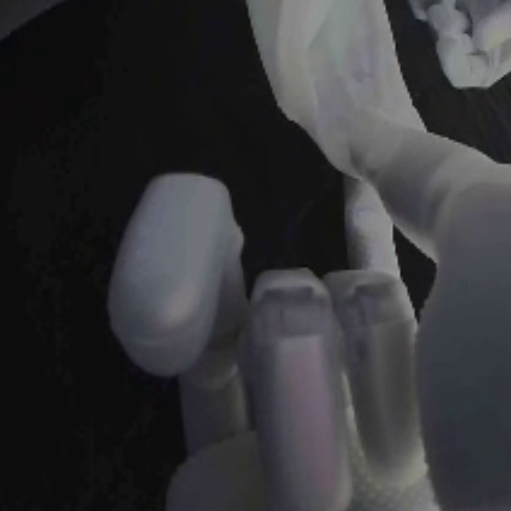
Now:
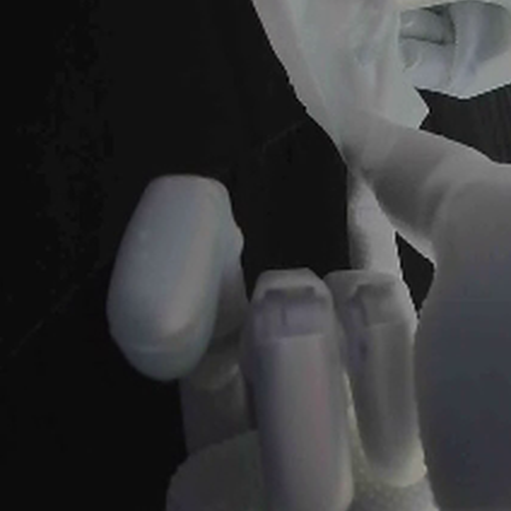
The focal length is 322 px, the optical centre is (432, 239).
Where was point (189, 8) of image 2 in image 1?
[200, 129]
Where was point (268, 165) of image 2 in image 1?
[295, 243]
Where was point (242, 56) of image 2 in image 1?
[253, 156]
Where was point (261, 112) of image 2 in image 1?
[279, 199]
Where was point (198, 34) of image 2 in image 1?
[213, 149]
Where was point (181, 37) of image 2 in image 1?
[200, 156]
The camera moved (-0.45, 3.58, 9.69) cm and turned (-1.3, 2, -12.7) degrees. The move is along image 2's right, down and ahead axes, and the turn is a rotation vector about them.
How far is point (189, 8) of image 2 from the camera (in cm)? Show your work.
Same point in image 1: (200, 129)
Lens distortion: too large to triangulate
Estimated depth: about 41.5 cm
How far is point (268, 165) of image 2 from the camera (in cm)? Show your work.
Same point in image 1: (295, 243)
Lens distortion: too large to triangulate
Estimated depth: about 56.4 cm
